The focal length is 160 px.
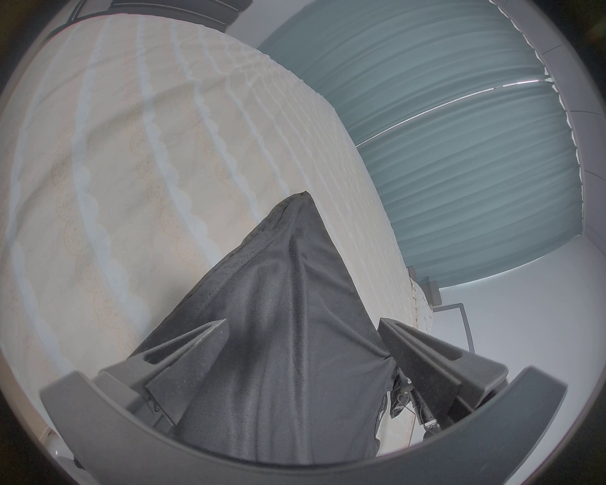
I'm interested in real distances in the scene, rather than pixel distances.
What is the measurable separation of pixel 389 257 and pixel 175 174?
0.837 metres

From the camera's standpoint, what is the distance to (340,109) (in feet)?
3.903

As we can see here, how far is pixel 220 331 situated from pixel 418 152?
163.6cm

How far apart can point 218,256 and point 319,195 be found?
257mm

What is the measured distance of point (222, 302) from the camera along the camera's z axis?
0.415 ft

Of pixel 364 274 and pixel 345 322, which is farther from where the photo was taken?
pixel 364 274

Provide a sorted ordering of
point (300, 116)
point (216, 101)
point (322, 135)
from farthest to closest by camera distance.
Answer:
point (322, 135) > point (300, 116) > point (216, 101)

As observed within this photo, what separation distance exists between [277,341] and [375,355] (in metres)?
0.322

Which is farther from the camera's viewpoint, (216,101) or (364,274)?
(364,274)

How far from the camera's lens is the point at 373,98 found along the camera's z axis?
102.5cm

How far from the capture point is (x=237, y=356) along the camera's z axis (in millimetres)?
118

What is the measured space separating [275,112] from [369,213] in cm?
51.4

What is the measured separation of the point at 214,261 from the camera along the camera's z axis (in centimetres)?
13.8

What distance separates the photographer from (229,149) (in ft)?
0.604

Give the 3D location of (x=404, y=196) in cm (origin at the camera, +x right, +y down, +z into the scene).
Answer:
(91.8, -42.2, 129.9)

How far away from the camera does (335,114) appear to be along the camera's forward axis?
89.9 centimetres

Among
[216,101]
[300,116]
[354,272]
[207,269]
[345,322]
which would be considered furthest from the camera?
[300,116]

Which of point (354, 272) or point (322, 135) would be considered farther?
point (322, 135)

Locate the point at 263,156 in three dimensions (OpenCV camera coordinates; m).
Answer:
(-0.060, -0.135, 0.233)

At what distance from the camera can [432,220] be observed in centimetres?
126.4

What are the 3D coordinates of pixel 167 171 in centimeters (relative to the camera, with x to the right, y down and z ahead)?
(-12.6, -6.7, 11.9)

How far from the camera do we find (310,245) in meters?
0.244

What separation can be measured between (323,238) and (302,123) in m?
0.350
